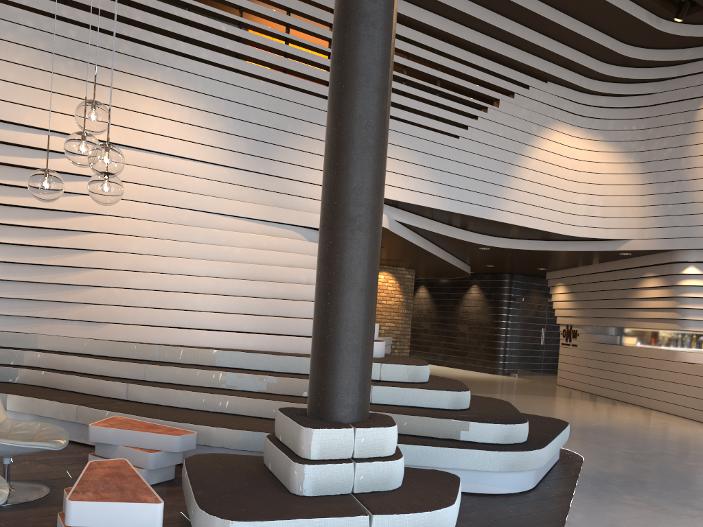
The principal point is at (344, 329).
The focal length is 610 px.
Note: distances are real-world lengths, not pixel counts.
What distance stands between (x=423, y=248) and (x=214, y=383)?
219 inches

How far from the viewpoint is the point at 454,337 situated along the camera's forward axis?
1735cm

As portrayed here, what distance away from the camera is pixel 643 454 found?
6713 millimetres

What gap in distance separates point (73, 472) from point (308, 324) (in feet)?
8.37

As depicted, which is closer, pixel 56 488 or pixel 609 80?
pixel 56 488

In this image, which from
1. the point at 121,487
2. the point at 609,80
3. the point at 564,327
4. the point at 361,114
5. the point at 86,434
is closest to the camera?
the point at 121,487

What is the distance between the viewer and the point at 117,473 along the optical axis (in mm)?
3344

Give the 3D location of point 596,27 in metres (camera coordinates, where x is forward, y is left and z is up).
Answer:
(8.87, -3.69, 4.41)

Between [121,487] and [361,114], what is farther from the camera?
[361,114]

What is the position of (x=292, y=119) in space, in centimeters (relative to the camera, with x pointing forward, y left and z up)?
(712, 62, 247)

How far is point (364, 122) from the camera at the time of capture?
11.3 feet

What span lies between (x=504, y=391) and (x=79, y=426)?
8750mm

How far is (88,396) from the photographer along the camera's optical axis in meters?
5.84

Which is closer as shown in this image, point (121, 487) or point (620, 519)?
point (121, 487)

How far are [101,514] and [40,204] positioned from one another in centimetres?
412

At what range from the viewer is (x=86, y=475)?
3277 mm

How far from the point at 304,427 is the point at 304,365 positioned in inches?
95.0

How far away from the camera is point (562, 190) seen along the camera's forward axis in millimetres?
9872

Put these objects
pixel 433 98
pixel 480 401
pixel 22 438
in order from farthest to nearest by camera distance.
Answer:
pixel 433 98 > pixel 480 401 > pixel 22 438

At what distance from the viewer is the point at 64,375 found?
6025 millimetres

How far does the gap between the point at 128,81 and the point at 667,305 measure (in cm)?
896

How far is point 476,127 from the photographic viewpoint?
875 centimetres

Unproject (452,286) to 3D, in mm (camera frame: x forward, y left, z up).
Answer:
(17511, -3113, 1229)
